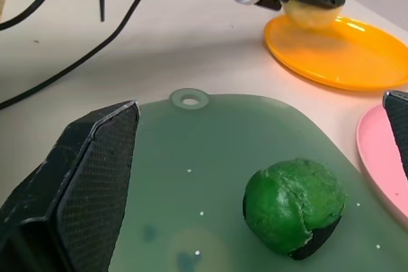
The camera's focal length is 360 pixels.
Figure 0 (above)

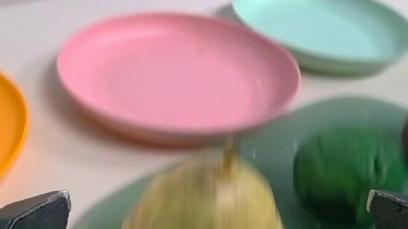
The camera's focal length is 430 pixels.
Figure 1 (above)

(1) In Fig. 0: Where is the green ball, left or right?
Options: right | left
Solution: right
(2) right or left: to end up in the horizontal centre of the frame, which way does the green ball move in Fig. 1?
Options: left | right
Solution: left
